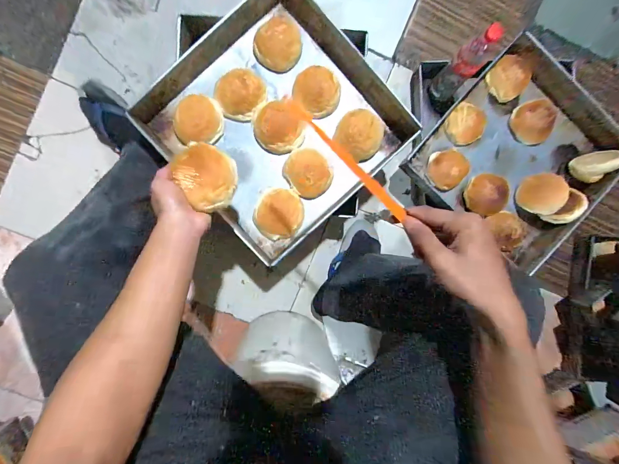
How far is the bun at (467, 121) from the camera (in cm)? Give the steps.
Edge pixels: (481, 109), (450, 140)
Actual size ~ 10.9 cm
Apparent size = sqrt((481 - 450)**2 + (140 - 109)**2) = 44 px
Focal length ~ 300 px
Distance = focal length * actual size / apparent size = 300 * 10.9 / 44 = 74.3 cm
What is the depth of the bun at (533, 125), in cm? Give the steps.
Edge pixels: (508, 122), (555, 122)
Actual size ~ 11.7 cm
Apparent size = 555 - 508 = 47 px
Distance = focal length * actual size / apparent size = 300 * 11.7 / 47 = 74.7 cm
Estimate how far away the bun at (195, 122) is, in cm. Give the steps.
Edge pixels: (172, 120), (223, 120)
Actual size ~ 10.4 cm
Apparent size = 223 - 172 = 51 px
Distance = focal length * actual size / apparent size = 300 * 10.4 / 51 = 61.2 cm
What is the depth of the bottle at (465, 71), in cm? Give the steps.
Edge pixels: (501, 24), (431, 104)
Actual size ~ 25.3 cm
Apparent size = sqrt((501 - 431)**2 + (104 - 24)**2) = 106 px
Distance = focal length * actual size / apparent size = 300 * 25.3 / 106 = 71.6 cm
